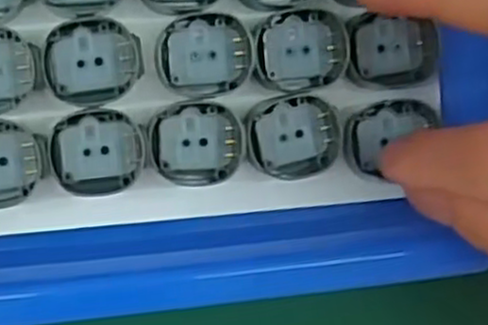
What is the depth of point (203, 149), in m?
0.21
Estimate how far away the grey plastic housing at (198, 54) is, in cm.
21.6
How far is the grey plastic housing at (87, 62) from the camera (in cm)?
21.0
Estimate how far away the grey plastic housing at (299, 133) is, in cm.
22.1
